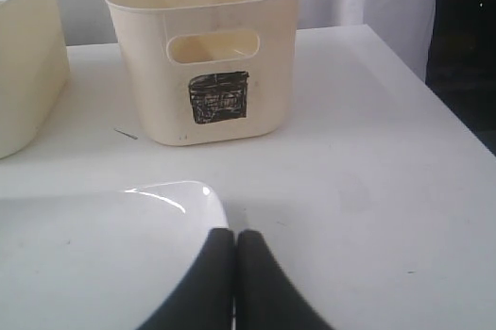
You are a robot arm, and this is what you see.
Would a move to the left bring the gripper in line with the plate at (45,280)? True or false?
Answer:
true
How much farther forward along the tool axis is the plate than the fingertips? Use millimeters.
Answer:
174
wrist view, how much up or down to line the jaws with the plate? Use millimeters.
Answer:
down 140
